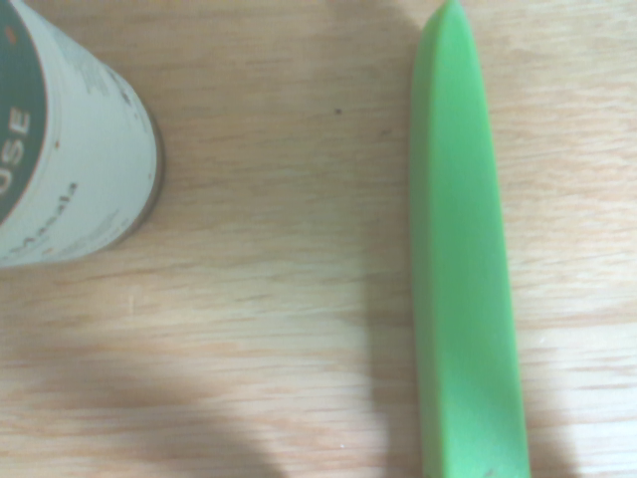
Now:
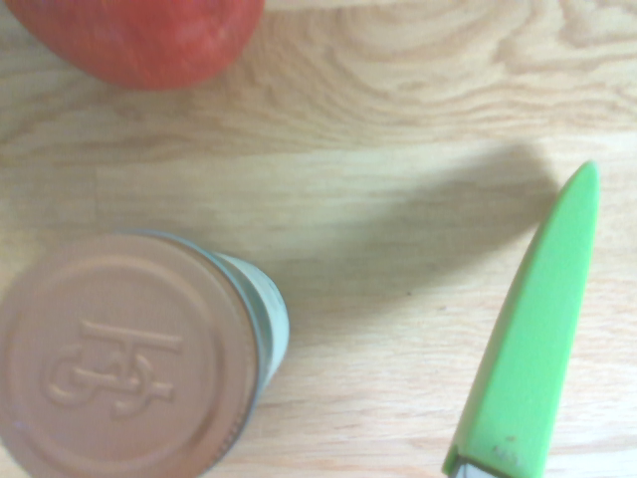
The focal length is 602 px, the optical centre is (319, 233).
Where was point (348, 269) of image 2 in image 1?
[251, 77]
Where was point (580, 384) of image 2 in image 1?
[579, 232]
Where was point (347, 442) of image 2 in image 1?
[255, 319]
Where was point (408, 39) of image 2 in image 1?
out of view
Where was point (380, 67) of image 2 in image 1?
out of view
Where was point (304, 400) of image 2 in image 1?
[192, 264]
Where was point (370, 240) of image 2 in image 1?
[281, 33]
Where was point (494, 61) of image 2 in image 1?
out of view
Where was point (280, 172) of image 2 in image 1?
out of view
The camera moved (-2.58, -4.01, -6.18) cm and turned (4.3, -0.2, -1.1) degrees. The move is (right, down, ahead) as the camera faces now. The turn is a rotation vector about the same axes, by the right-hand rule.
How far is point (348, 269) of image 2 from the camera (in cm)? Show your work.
In image 1: (251, 77)
Lens distortion: small
Corrected for the turn = (251, 77) rotated by (-4.3, 0.2, 1.1) degrees = (257, 123)
Parallax in y = 123 - 269 = -146 px
Pixels from centre = 123 - 233 = -110 px
Depth = (focal length * move down - pixels from centre * move ahead) / parallax = (602 * (-4.01) - (-110) * (-6.18)) / (-146) = (-2414.02 - 679.8) / (-146) = -3093.82 / (-146) = 21.2 cm
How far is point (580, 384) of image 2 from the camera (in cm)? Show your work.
In image 1: (579, 232)
Lens distortion: small
Corrected for the turn = (579, 232) rotated by (-4.3, 0.2, 1.1) degrees = (582, 282)
Parallax in y = 282 - 384 = -102 px
Pixels from centre = 282 - 233 = 49 px
Depth = (focal length * move down - pixels from centre * move ahead) / parallax = (602 * (-4.01) - 49 * (-6.18)) / (-102) = (-2414.02 - (-302.82)) / (-102) = -2111.2 / (-102) = 20.7 cm
